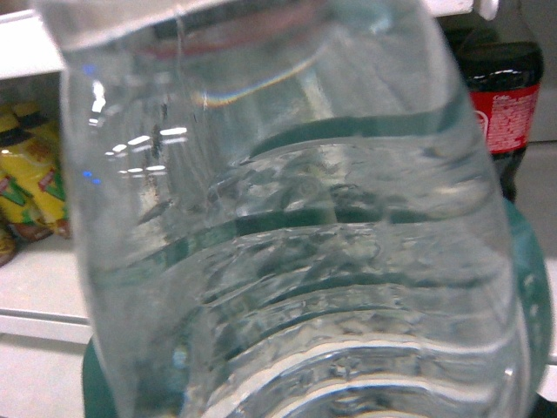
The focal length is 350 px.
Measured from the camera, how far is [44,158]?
507 millimetres

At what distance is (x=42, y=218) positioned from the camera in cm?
57.8

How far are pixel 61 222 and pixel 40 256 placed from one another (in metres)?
0.065

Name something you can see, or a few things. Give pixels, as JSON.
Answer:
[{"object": "water bottle", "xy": [288, 225]}]

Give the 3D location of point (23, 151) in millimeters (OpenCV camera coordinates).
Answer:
(-368, -92, 485)

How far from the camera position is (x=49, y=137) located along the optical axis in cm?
52.6

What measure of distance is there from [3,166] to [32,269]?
157mm

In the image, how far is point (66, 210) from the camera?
0.545m

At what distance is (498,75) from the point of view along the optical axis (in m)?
0.305

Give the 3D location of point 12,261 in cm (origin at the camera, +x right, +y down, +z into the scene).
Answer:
(-43.8, 7.4, 55.4)

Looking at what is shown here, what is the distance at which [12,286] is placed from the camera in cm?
50.2

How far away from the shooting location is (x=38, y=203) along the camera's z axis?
1.742ft

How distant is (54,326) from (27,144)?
25.9 centimetres

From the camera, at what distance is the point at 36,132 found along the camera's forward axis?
1.674ft
